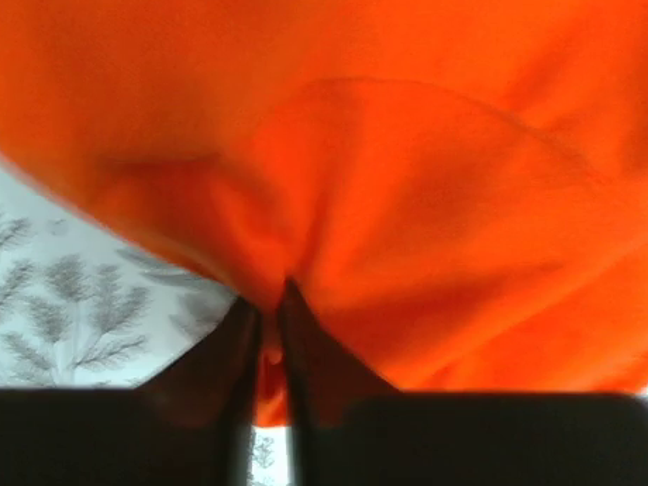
Relative to the camera, pixel [166, 343] sits at a depth of 157 mm.
From the camera's viewpoint, the farther of pixel [620, 76] and pixel [341, 372] is pixel [620, 76].
Along the camera's viewing axis, pixel [48, 352] is 153 mm out.
Along the camera's viewing axis, pixel [31, 41] is 99 mm out.
In the depth comparison of pixel [104, 20] and pixel [402, 93], the closer one is pixel [104, 20].
The Euclidean distance from pixel [31, 41] to pixel [166, 343] measures 89 mm.
